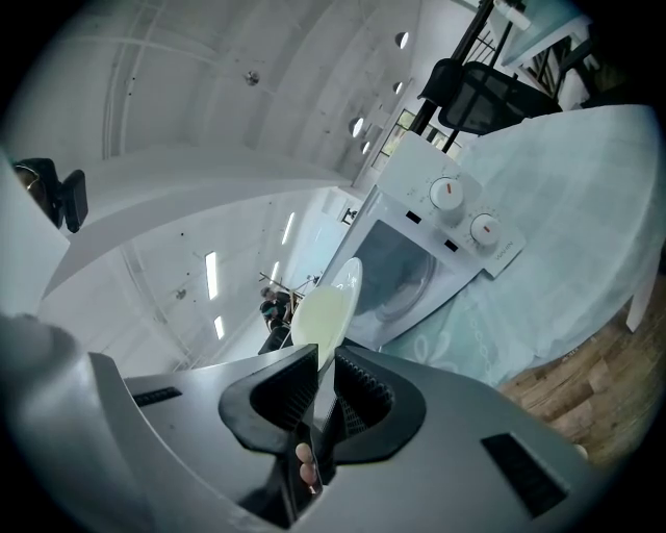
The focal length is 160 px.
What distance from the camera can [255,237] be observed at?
13.837 feet

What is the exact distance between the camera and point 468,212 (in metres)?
0.15

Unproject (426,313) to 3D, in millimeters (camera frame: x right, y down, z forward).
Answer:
(201, 104, 290)

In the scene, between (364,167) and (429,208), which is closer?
(429,208)

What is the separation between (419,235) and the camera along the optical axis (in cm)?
21.8

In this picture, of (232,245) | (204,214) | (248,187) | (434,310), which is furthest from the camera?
(232,245)

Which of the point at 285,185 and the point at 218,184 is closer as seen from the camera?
the point at 218,184

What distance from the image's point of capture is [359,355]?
0.281ft

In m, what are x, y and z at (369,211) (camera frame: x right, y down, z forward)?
(0.060, -0.080, 0.226)

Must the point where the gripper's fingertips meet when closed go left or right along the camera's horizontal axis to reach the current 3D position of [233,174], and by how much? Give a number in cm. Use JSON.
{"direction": "left", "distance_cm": 98.3}

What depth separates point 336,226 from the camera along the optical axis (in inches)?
203.65

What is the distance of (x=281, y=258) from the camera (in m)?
5.62

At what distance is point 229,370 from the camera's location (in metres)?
0.06

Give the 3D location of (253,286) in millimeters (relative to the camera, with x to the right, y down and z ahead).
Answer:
(-2673, 778, 5077)

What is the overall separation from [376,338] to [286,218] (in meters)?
5.28

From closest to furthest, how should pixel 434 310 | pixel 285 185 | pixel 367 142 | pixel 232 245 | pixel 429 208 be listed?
pixel 429 208 → pixel 434 310 → pixel 285 185 → pixel 232 245 → pixel 367 142

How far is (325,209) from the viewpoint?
204.14 inches

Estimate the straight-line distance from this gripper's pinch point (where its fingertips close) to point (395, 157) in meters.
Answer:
0.20

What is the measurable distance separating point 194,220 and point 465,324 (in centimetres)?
349.6

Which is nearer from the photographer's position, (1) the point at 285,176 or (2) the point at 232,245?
(1) the point at 285,176

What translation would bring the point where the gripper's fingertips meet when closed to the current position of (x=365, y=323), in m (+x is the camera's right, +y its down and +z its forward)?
(0.111, 0.120, 0.331)

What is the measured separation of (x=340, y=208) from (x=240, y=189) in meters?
4.05

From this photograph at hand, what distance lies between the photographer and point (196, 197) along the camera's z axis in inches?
37.35

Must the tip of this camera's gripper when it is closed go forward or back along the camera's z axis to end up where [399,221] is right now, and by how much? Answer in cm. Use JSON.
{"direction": "forward", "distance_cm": 11.2}

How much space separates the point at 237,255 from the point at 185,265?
1476mm

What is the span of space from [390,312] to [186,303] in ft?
13.84

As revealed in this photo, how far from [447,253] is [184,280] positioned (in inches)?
156.16
